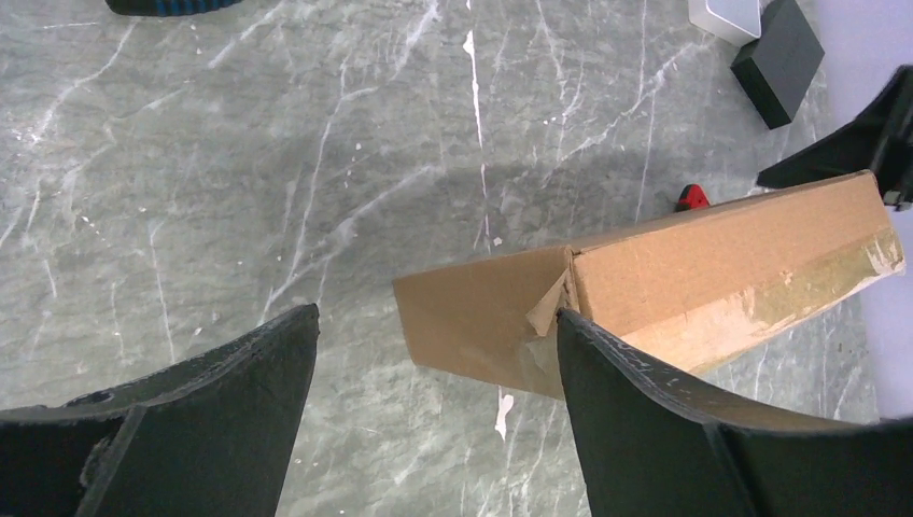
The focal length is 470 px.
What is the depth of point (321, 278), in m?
0.304
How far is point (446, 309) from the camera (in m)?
0.259
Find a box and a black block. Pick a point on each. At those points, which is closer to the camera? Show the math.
Box: pixel (699, 280), depth ~ 19.5 cm
Black block: pixel (777, 61), depth ~ 55.9 cm
Compare the depths: 19.5 < 55.9
Answer: box
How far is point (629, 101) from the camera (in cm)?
46.2
